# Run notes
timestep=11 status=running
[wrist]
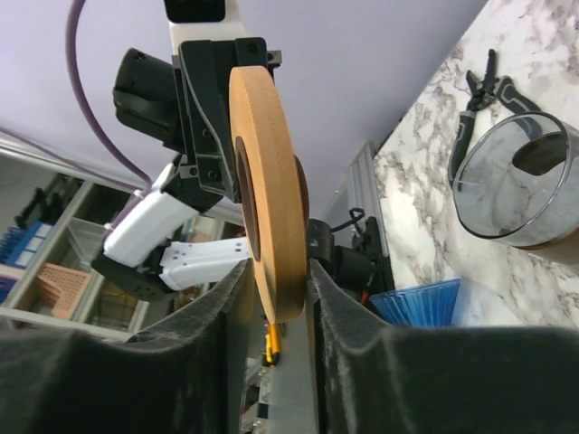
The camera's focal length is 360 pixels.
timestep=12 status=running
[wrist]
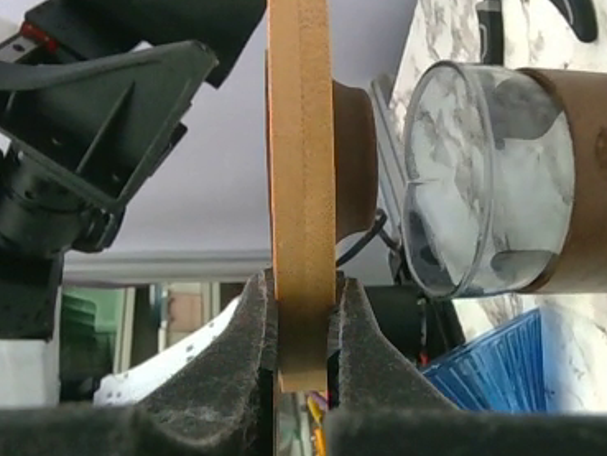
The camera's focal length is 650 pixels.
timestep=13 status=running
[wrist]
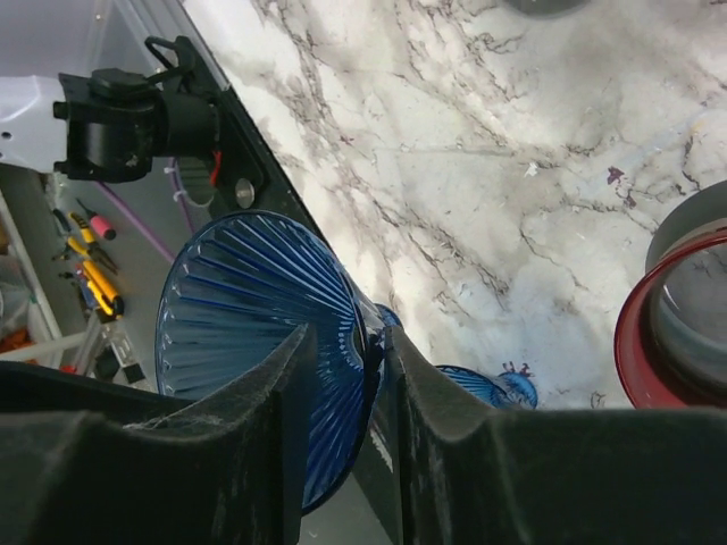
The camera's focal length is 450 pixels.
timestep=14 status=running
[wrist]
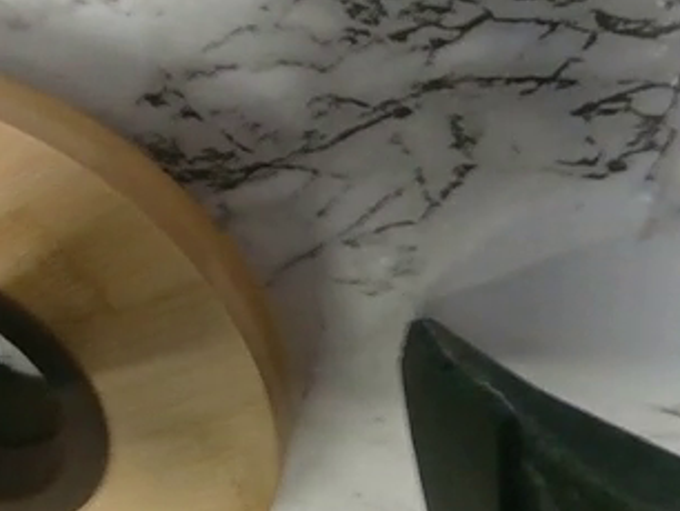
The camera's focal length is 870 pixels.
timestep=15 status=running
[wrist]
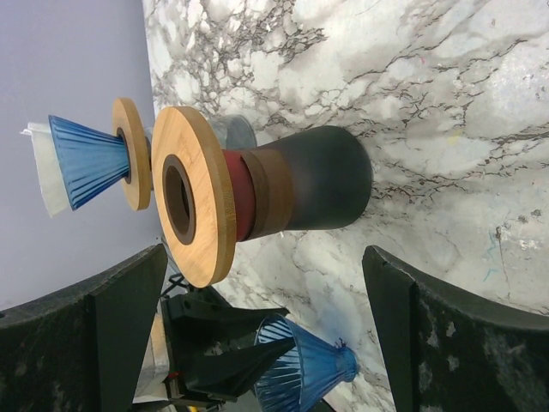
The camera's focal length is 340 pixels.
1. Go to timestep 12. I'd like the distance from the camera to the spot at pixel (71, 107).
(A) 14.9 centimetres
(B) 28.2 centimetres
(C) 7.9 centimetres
(B) 28.2 centimetres
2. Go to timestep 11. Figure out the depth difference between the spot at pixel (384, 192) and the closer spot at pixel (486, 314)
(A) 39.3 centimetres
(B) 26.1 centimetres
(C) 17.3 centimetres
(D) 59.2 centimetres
(B) 26.1 centimetres
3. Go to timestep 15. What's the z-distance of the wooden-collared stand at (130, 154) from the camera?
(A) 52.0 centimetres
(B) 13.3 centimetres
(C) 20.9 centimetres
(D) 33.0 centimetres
(D) 33.0 centimetres
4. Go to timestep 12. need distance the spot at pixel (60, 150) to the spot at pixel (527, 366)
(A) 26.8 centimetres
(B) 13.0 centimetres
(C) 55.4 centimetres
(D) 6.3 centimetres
(A) 26.8 centimetres
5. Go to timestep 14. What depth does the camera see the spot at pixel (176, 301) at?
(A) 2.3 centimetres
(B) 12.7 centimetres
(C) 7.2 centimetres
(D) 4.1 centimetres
(B) 12.7 centimetres
